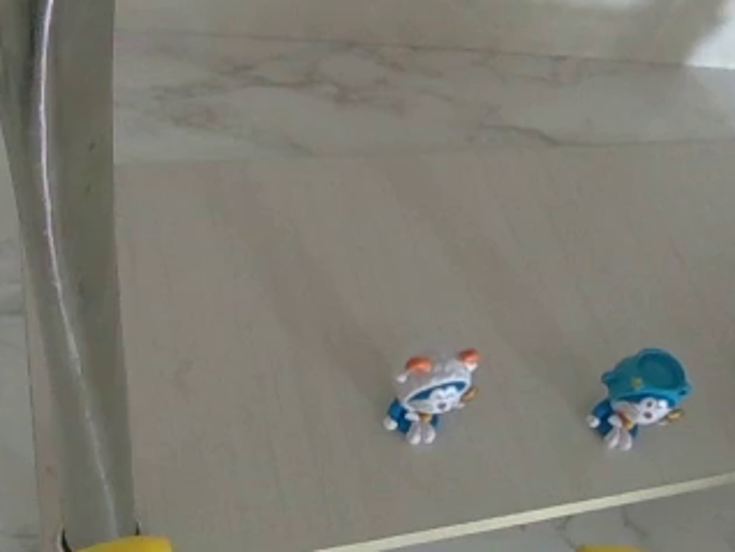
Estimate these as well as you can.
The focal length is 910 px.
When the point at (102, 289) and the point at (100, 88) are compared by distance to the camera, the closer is the point at (100, 88).
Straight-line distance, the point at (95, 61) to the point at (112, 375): 10.0 cm.
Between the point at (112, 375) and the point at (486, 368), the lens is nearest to the point at (112, 375).
